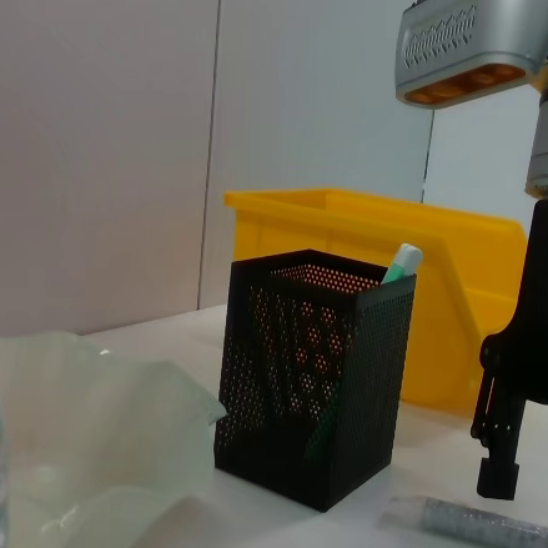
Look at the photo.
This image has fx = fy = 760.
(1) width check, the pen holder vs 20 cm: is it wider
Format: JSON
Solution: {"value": false}
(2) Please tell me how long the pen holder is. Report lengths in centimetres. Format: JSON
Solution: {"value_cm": 13}
